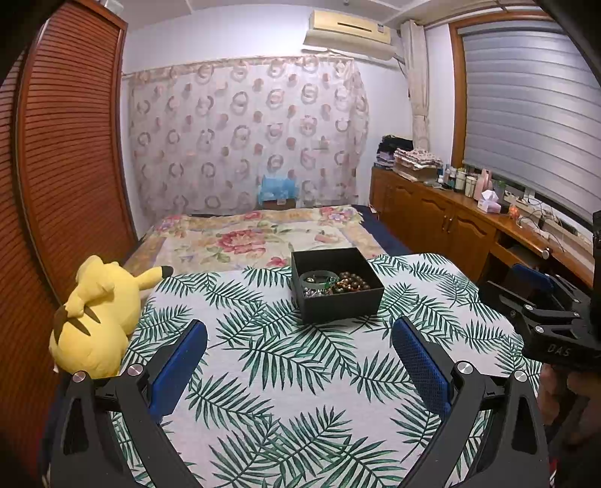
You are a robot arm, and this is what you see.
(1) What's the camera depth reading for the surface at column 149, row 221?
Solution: 1.97 m from the camera.
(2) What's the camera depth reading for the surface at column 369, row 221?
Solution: 1.45 m from the camera.
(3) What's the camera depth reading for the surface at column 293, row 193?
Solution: 2.09 m from the camera.
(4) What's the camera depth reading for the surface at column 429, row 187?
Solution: 1.48 m from the camera.
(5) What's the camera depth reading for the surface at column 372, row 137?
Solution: 2.04 m from the camera.
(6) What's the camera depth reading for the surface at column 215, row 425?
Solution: 0.20 m from the camera.
